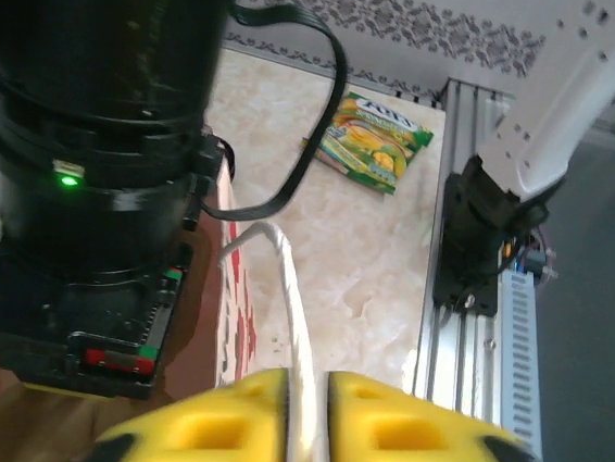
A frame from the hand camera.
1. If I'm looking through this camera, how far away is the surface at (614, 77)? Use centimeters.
Roughly 27.5 cm
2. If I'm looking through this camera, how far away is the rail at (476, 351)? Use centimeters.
Roughly 45.0 cm
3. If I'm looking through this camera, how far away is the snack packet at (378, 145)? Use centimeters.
Roughly 55.3 cm
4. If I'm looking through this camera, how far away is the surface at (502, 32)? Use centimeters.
Roughly 62.3 cm
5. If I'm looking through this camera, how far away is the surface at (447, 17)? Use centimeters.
Roughly 62.9 cm
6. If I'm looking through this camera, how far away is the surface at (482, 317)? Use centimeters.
Roughly 47.4 cm
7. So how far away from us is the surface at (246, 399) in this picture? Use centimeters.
Roughly 7.6 cm
